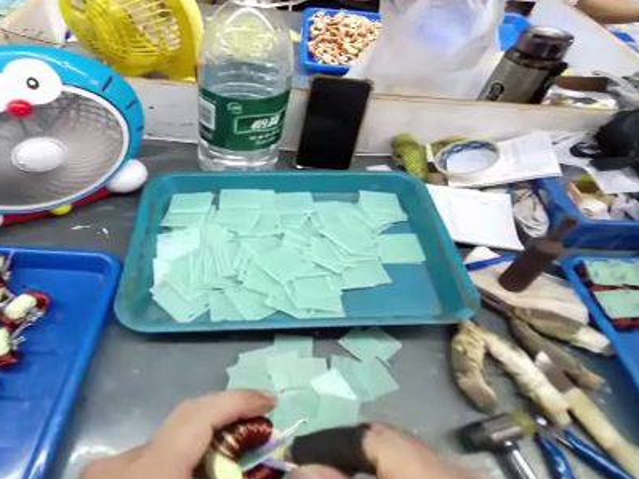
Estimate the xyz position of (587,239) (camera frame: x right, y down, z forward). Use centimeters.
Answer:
(31.4, -0.6, 64.4)

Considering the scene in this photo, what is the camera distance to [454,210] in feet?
2.095

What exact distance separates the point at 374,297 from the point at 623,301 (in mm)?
247

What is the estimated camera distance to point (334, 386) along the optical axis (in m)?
0.479

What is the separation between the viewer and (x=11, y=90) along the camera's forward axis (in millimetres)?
386

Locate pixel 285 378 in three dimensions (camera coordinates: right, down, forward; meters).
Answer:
(-0.032, 0.151, 0.472)

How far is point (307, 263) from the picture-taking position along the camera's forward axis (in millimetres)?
546

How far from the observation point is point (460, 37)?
2.102ft

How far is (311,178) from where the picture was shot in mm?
632

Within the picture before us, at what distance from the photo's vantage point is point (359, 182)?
655 mm

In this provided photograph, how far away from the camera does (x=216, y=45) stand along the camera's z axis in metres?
0.466

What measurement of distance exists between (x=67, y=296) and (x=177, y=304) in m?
0.110

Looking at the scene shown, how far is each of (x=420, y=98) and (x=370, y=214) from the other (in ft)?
0.686

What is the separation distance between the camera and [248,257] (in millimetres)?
536

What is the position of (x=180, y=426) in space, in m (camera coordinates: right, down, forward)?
(-0.063, 0.108, 0.249)

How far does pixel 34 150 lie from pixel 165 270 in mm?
204
